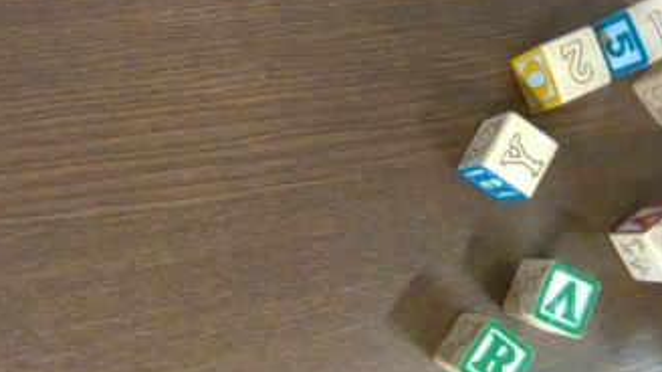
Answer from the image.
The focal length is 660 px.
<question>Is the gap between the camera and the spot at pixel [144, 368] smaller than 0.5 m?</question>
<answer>yep</answer>
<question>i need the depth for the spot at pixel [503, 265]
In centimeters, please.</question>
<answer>around 33.6 cm</answer>
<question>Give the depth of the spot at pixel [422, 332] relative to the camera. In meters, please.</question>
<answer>around 0.324 m</answer>
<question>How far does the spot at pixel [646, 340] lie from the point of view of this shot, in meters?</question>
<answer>around 0.351 m</answer>
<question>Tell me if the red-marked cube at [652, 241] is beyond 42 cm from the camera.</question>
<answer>nope</answer>
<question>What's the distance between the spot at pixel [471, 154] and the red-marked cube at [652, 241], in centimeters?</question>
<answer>around 10.1 cm</answer>
